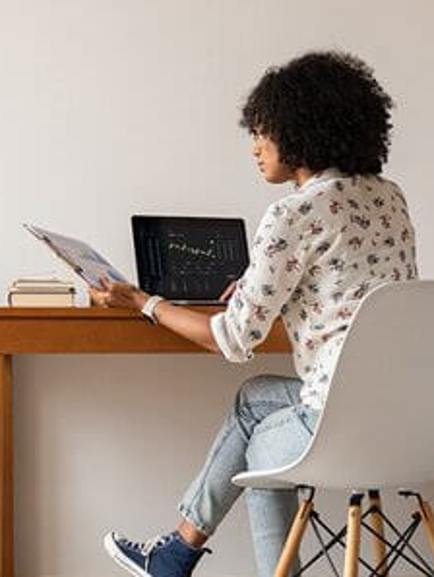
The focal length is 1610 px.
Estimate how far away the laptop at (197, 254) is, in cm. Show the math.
Endpoints: (134, 259), (249, 259)
True size ~ 25.1 cm
Apparent size = 249 - 134 = 115 px
Depth = focal length * true size / apparent size = 1610 * 25.1 / 115 = 351.4 cm
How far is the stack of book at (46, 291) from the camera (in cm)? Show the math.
Endpoints: (7, 293), (77, 293)
True size ~ 14.6 cm
Apparent size = 77 - 7 = 70 px
Depth = focal length * true size / apparent size = 1610 * 14.6 / 70 = 335.8 cm
